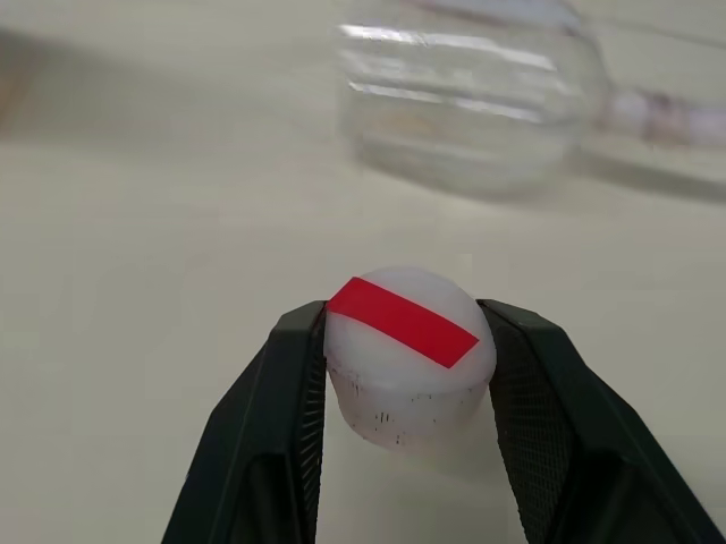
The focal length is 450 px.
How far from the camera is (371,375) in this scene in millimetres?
79

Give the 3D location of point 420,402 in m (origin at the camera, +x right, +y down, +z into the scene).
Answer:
(0.011, 0.023, 0.077)

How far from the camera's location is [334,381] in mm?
87

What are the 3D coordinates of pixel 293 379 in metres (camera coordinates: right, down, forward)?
(-0.009, 0.016, 0.067)

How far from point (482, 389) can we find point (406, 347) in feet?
0.055

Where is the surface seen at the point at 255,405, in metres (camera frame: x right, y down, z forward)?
(-0.014, 0.019, 0.064)

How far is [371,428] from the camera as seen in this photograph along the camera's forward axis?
8.3 centimetres

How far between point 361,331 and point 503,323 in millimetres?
27

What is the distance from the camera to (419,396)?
76 millimetres

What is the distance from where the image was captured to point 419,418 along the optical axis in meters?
0.079

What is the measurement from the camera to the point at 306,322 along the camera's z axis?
0.081 metres

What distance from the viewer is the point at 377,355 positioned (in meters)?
0.079

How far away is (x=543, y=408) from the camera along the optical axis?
0.066 meters

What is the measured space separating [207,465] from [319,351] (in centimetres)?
2.7

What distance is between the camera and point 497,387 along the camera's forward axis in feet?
0.286
